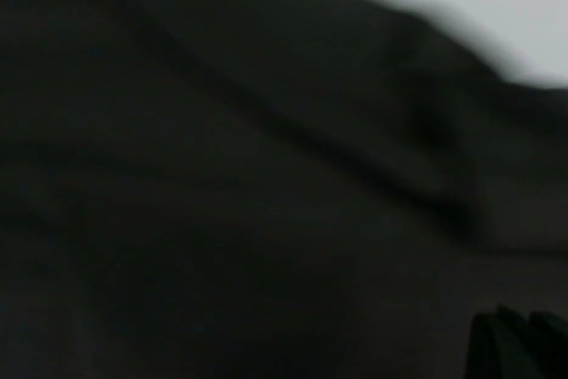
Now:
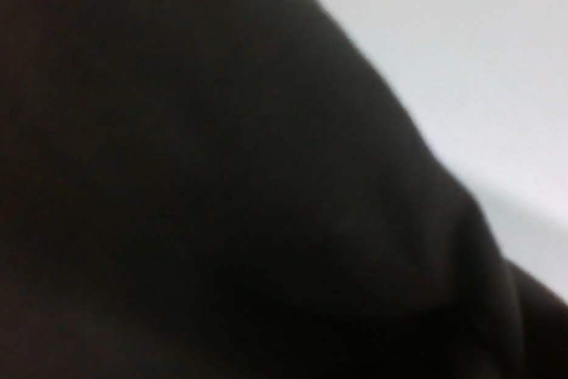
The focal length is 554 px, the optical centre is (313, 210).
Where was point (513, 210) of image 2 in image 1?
out of view
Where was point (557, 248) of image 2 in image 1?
out of view
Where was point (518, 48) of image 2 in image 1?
out of view
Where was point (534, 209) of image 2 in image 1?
out of view
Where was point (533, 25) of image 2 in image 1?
out of view
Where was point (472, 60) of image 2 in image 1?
out of view
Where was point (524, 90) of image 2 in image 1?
out of view
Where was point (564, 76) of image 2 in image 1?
out of view
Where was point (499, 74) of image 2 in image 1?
out of view
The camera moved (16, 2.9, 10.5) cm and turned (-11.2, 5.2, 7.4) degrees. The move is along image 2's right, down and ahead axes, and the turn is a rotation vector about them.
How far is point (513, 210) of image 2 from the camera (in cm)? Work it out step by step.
Same point in image 1: out of view, so can't triangulate
Depth by eye ≈ 12.7 cm
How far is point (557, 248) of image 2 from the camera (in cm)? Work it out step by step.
Same point in image 1: out of view, so can't triangulate
Depth by eye ≈ 12.9 cm
